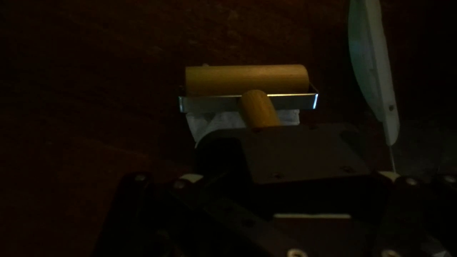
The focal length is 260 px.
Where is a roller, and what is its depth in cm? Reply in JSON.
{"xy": [251, 83], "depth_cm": 21.5}
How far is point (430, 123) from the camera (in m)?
0.302
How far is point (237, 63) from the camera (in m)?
0.273
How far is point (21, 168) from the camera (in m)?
0.254
